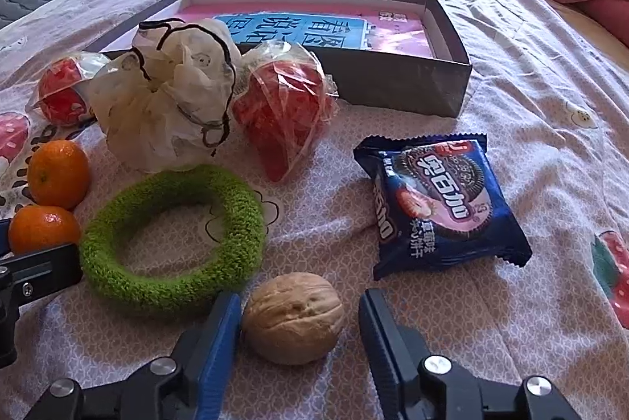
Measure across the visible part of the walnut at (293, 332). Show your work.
Real size ≈ 3.1 cm
Edges: (293, 272), (293, 366)
Size in pixels = 366 − 272 = 94 px
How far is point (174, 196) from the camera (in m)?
0.15
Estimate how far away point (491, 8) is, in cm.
39.4
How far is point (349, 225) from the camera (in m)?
0.15
